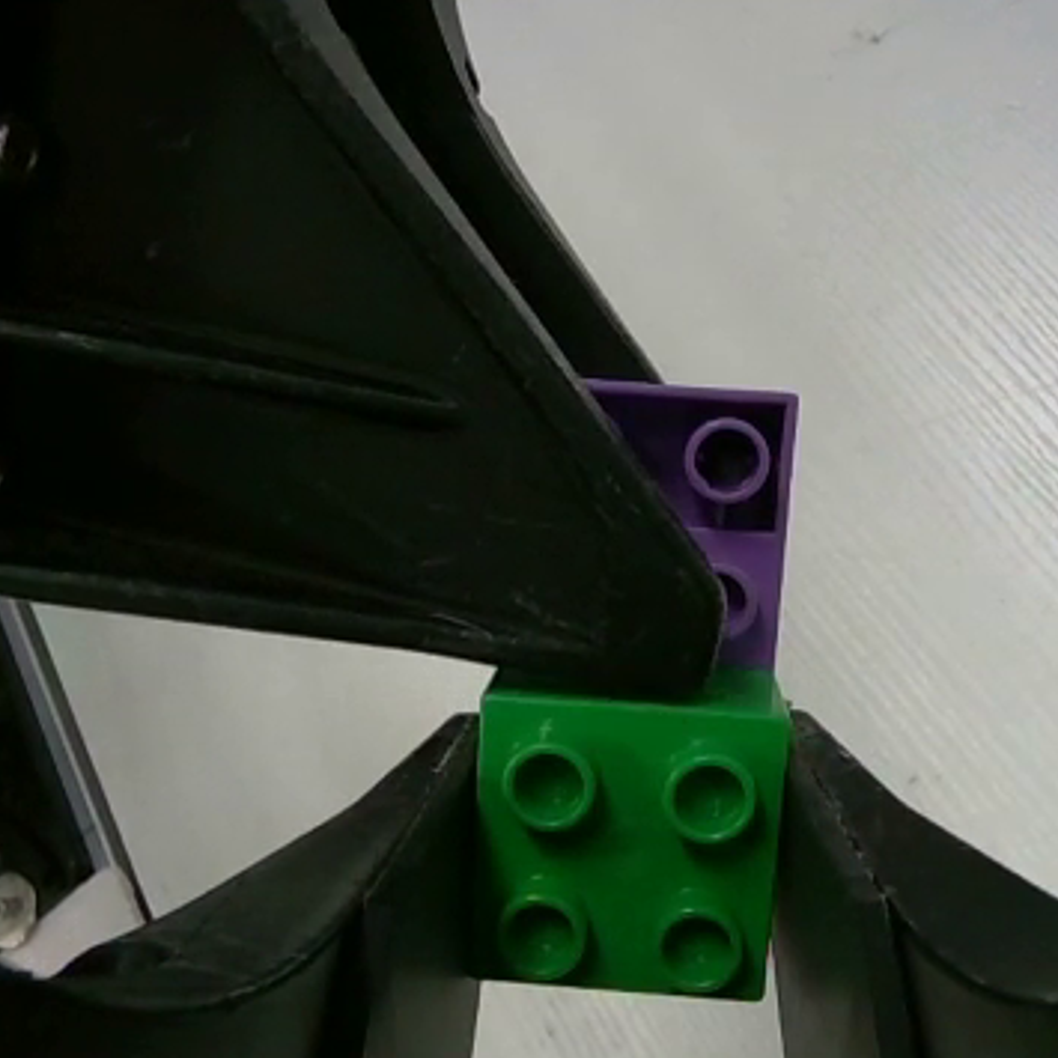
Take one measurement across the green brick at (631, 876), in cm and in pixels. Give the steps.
Physical size: about 2.9 cm
Edges: (630, 989), (635, 703)
Size in pixels = sqrt((635 - 630)^2 + (989 - 703)^2) = 286 px
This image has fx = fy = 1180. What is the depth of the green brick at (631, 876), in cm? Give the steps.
Depth = focal length * physical size / size in pixels = 1180 * 2.9 / 286 = 12.0 cm
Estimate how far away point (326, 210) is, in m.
0.110
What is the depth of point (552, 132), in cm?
46.1
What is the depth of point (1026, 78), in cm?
38.8
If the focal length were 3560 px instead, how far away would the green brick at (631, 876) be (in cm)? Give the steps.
Depth = focal length * physical size / size in pixels = 3560 * 2.9 / 286 = 36.1 cm
